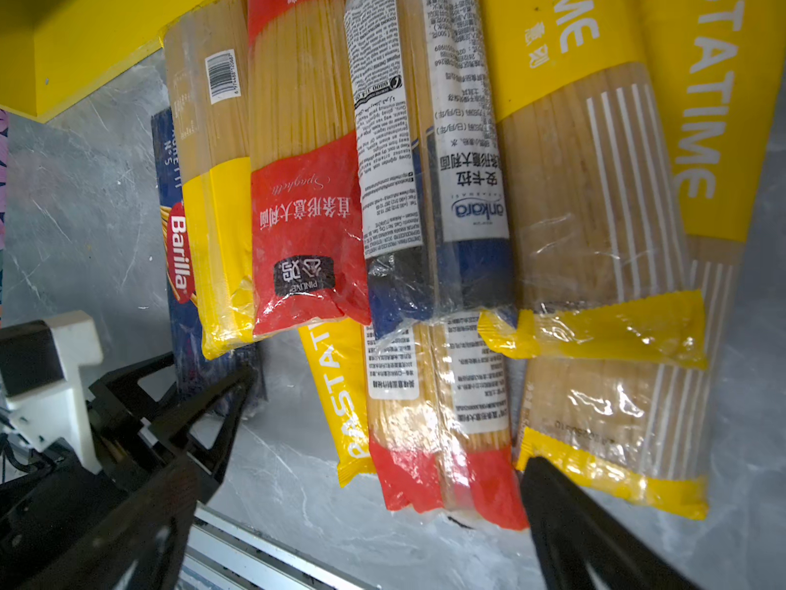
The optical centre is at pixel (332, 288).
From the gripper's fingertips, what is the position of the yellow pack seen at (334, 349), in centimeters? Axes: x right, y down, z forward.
(-1.5, -0.8, 13.6)
